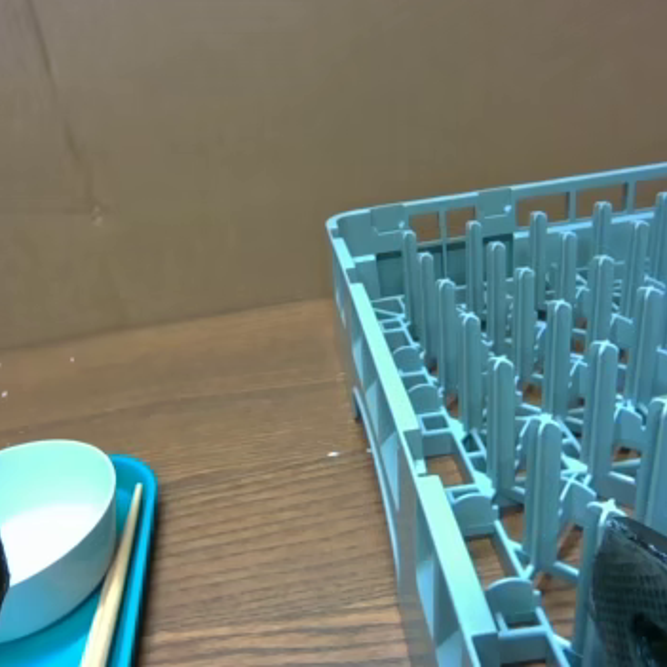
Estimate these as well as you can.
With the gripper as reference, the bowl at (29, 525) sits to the left.
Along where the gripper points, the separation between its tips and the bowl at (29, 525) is 212 millimetres.
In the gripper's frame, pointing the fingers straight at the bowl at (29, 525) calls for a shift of 162 millimetres left and 194 millimetres down.
